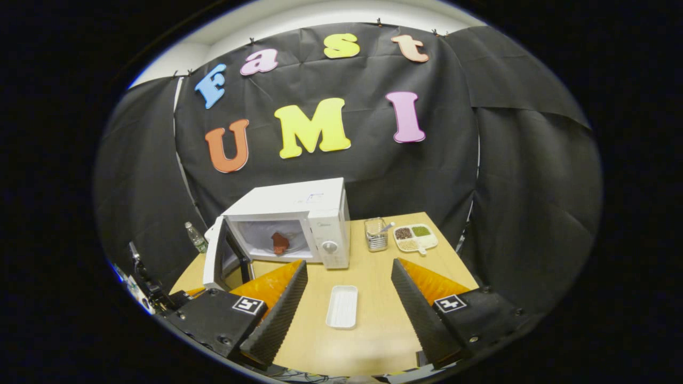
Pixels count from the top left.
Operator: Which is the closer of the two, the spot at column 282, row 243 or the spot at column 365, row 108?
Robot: spot at column 282, row 243
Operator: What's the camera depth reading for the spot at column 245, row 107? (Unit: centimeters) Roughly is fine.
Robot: 67
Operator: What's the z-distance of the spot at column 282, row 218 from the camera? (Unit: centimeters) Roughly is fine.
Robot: 46
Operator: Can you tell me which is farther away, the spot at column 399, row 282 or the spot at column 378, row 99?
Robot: spot at column 378, row 99
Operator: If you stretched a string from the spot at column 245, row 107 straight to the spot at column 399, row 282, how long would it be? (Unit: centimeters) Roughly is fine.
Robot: 100
